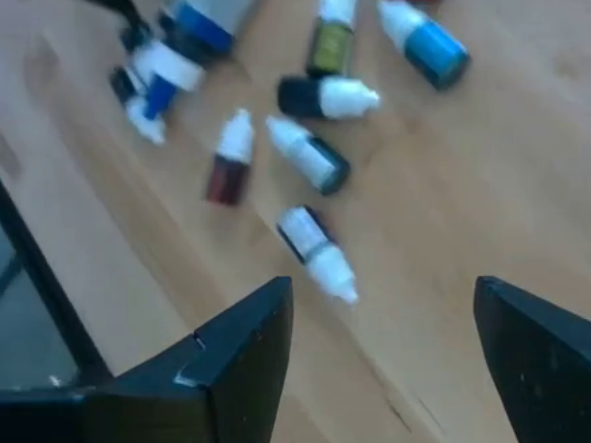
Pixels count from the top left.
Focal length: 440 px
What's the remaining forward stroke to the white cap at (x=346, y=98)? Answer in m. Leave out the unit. 0.101
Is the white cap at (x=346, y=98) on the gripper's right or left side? left
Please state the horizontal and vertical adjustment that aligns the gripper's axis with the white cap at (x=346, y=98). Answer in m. left 0.013, up 0.041
